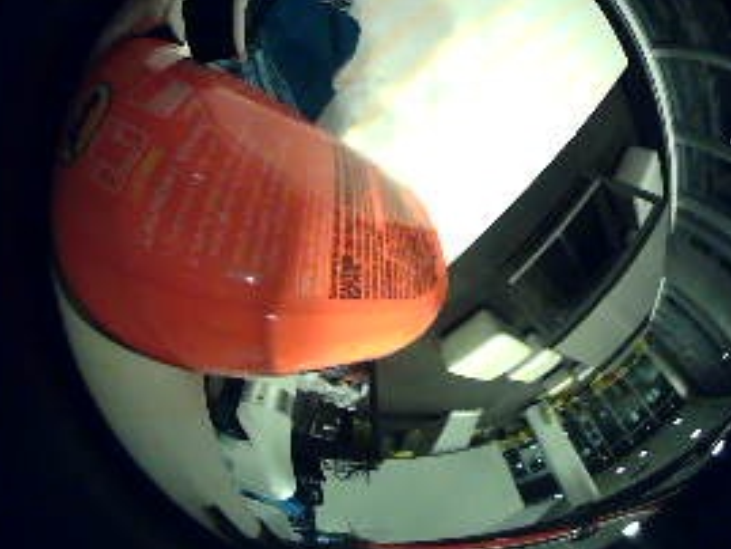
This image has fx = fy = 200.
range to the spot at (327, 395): 134.2 cm.
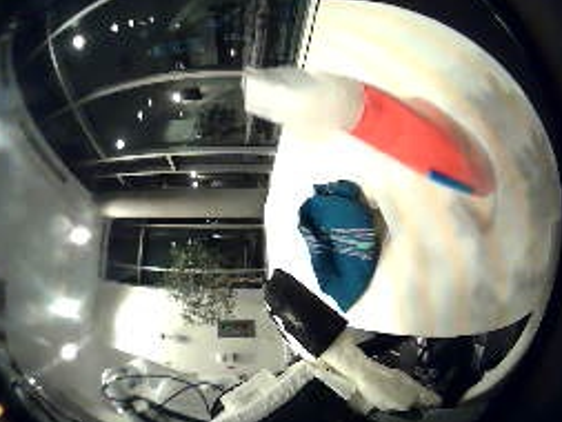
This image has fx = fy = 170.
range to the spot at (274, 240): 130.4 cm.
